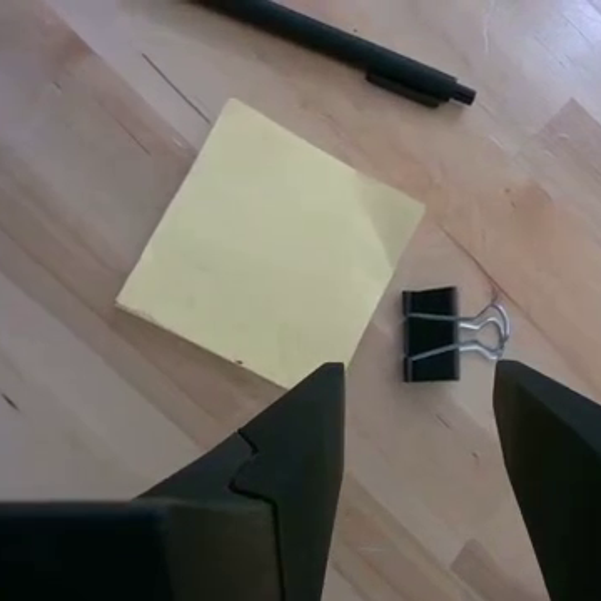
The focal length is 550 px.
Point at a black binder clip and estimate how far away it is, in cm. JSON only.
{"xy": [436, 344], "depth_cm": 19.0}
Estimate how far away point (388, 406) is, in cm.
19.1
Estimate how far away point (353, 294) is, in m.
0.18
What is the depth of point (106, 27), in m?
0.19
